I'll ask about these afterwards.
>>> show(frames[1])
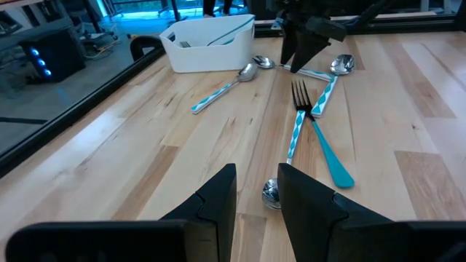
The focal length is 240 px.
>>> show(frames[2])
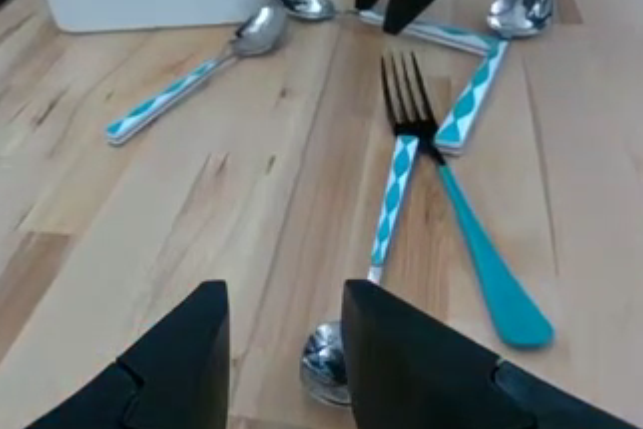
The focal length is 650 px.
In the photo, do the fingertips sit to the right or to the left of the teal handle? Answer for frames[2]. left
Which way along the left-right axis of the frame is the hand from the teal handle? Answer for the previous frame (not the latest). left
